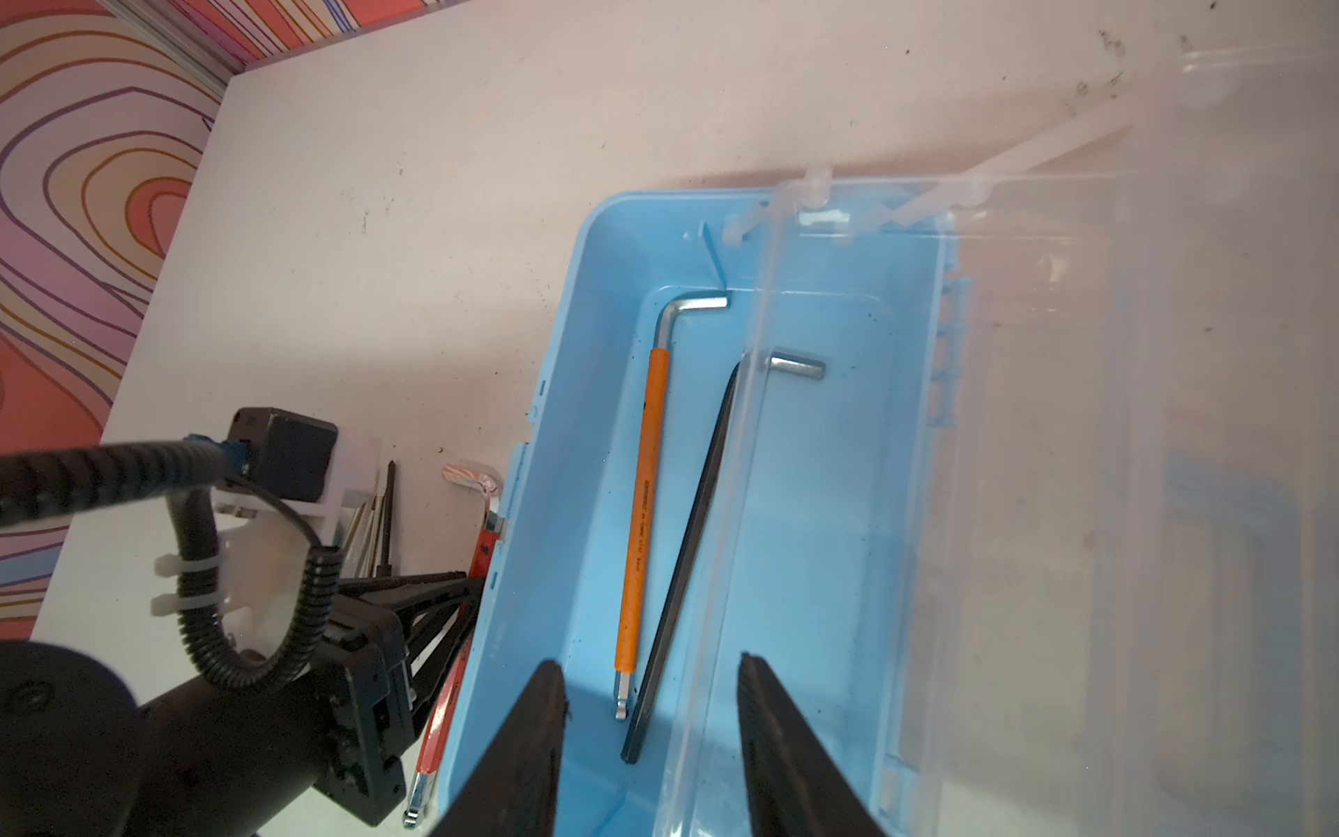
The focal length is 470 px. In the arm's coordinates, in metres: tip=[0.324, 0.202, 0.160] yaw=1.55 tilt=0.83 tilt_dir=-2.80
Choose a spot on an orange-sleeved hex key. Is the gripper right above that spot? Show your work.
Orange-sleeved hex key: at (690, 303)
Spot straight below the gripper: (746, 616)
Offset right in the picture ≈ -0.019 m
Offset up in the picture ≈ 0.157 m
Picture right, in the arm's axes = (cos(yaw), sin(yaw)) = (cos(1.55), sin(1.55)) = (0.021, 1.000)
Picture up, in the arm's axes = (-sin(yaw), cos(yaw)) = (-1.000, 0.021)
Move = offset right · picture right + offset up · picture up = -0.019 · (0.021, 1.000) + 0.157 · (-1.000, 0.021) = (-0.157, -0.016) m
New position = tip + move = (0.324, 0.202) + (-0.157, -0.016) = (0.167, 0.186) m
Distance to move = √((-0.157)² + (-0.016)²) = 0.158 m
Lined up (within 0.02 m)? 0.158 ≥ 0.02, so no
